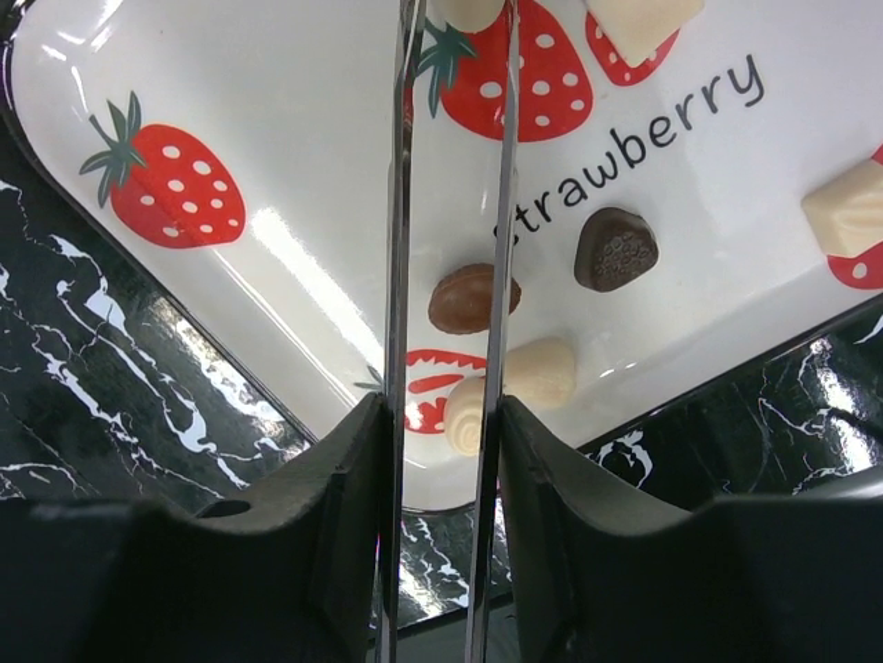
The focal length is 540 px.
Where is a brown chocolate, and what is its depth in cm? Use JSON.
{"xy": [617, 249], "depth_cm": 20.1}
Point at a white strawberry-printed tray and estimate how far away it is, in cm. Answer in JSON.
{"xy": [215, 130], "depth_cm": 20.1}
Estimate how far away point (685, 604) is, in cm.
4.0
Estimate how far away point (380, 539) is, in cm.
13.0
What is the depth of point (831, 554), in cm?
3.2
